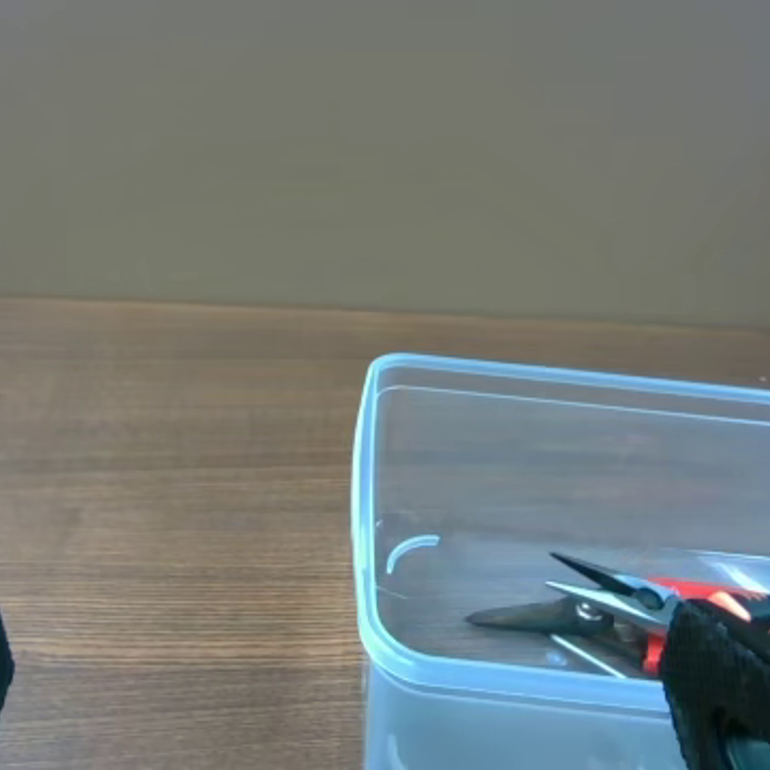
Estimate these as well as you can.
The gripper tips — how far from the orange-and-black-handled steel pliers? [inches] 11.0
